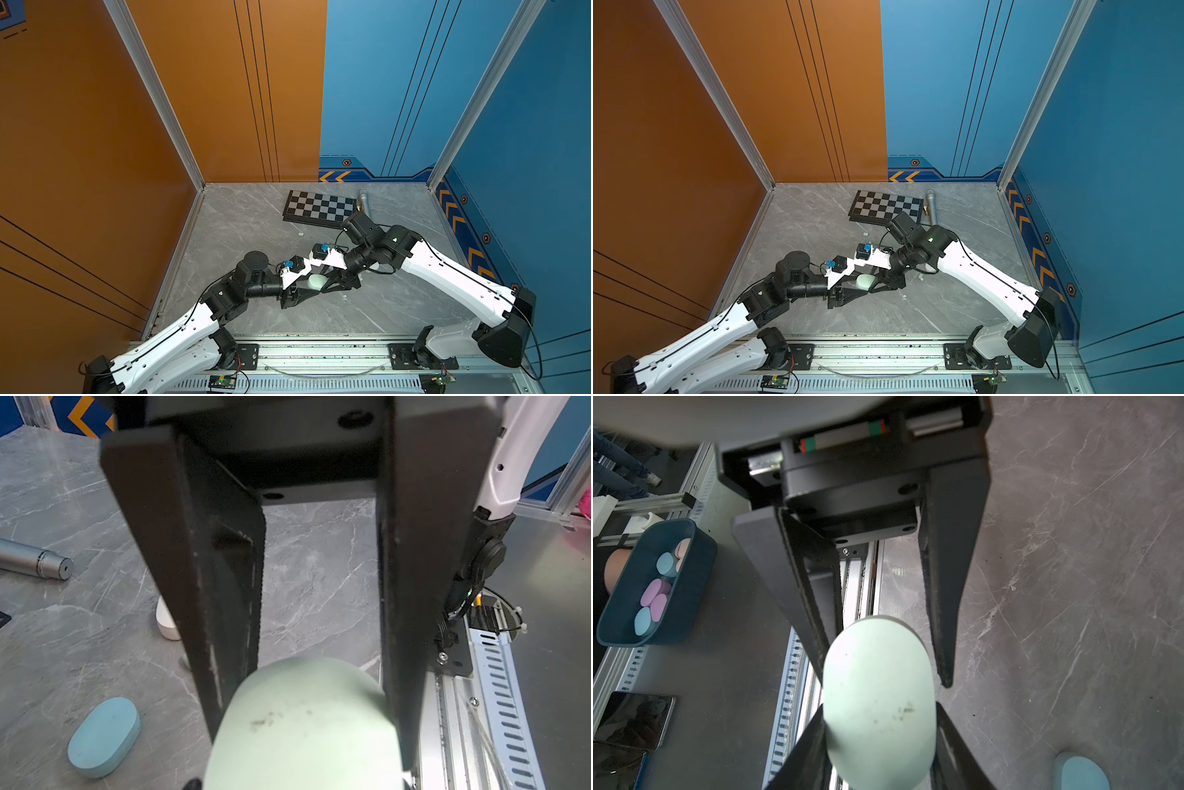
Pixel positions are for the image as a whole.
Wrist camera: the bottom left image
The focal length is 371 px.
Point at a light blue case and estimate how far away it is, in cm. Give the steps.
Pixel: (104, 737)
Opposite edges: (84, 721), (127, 754)
Span in pixels = sqrt((127 - 84)^2 + (754 - 721)^2) = 54 px
Actual span ≈ 4.5 cm
Distance from the camera = focal length * actual span / span in pixels = 371 * 4.5 / 54 = 30.9 cm
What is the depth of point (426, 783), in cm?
32.9
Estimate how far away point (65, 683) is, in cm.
35.9
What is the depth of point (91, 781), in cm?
30.3
